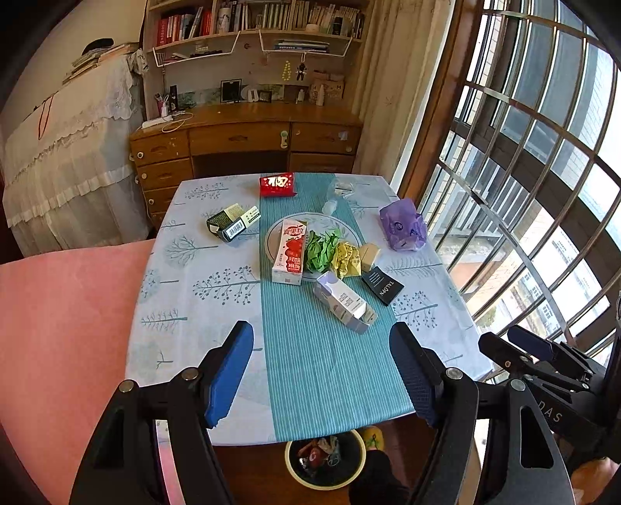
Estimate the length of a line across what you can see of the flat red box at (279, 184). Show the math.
Real size ≈ 9.1 cm
Opposite edges: (259, 185), (294, 184)
Size in the image = √((294 - 259)² + (185 - 184)²) = 35 px
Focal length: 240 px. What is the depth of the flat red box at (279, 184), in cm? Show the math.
Depth = focal length × real size / size in the image = 240 × 9.1 / 35 = 62.4 cm
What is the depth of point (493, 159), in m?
0.590
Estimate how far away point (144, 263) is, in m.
0.559
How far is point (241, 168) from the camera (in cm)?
109.1
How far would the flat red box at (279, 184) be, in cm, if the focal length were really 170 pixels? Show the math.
Depth = focal length × real size / size in the image = 170 × 9.1 / 35 = 44.2 cm
